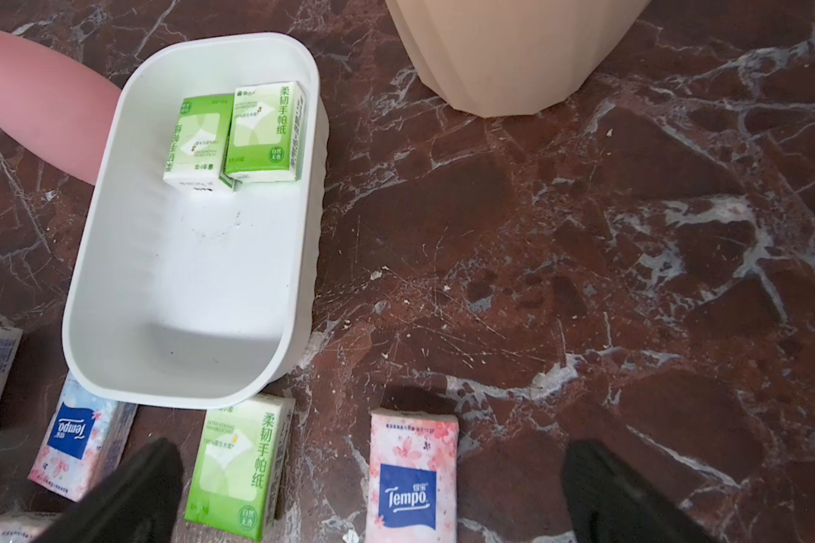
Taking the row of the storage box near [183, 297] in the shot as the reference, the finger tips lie below it.
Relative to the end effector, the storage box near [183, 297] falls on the left.
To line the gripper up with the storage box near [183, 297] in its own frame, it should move 0.153 meters left and 0.108 meters down.
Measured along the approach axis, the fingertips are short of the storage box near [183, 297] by 0.202 meters.
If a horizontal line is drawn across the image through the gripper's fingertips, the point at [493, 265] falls above it.
